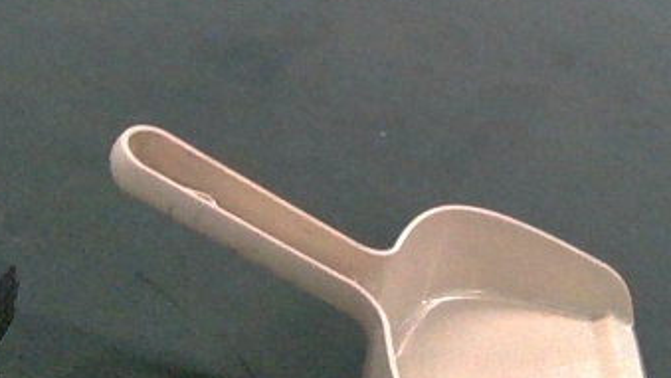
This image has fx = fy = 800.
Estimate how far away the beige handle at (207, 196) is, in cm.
35.2
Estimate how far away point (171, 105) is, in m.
0.579
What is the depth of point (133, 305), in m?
0.389
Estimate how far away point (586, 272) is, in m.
0.465
